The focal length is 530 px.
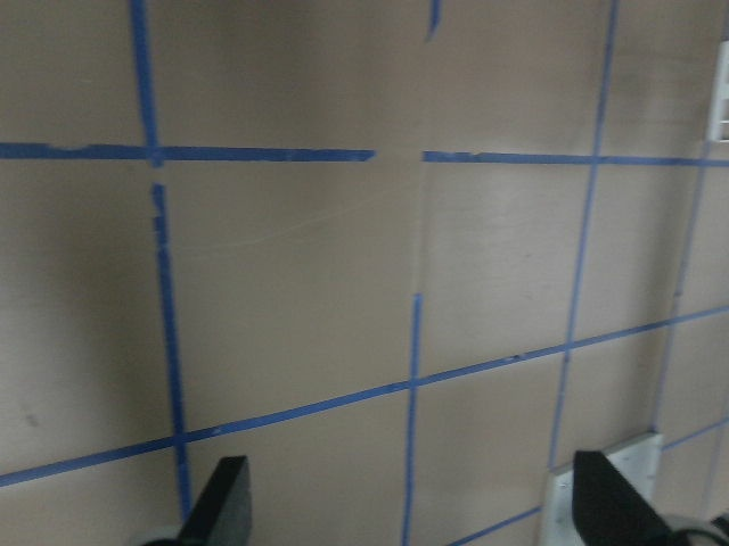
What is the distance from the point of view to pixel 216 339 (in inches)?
17.44

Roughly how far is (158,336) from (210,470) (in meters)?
0.141

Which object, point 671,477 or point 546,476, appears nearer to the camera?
point 546,476

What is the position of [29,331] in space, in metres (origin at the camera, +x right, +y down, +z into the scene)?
(-0.238, 0.040, 0.370)

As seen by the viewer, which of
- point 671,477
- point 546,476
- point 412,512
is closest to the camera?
point 412,512

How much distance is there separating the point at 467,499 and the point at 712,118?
0.607 metres

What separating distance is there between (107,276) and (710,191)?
2.616 ft

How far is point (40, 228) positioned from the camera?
356 millimetres

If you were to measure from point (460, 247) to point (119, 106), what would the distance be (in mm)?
339

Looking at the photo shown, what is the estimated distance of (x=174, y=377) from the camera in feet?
1.421

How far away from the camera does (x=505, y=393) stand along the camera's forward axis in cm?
65.1

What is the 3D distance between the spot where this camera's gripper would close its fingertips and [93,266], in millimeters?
310

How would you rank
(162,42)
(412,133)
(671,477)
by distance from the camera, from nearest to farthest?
(162,42)
(412,133)
(671,477)

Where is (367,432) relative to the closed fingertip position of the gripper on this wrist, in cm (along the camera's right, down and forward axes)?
(-1.3, 10.9, 39.5)

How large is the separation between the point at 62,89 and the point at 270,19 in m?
0.154

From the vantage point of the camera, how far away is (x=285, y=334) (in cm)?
47.5

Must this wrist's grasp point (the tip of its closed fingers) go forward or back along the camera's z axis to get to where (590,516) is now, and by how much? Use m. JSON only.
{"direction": "back", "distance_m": 0.026}

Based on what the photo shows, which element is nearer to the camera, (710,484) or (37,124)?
(37,124)

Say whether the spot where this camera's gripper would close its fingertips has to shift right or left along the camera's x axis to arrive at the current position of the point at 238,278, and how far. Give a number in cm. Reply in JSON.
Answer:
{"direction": "left", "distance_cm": 11.9}

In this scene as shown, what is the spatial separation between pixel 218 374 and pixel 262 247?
4.58 inches

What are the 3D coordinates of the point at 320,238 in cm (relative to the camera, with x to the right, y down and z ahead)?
(-4.2, -3.2, 46.6)

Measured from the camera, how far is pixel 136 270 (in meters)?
0.395

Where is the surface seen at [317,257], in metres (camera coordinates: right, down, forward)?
(-0.045, -0.016, 0.469)

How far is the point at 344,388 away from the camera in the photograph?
52.5 centimetres

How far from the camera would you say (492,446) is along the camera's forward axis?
2.189 ft

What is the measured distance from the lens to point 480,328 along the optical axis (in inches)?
23.56
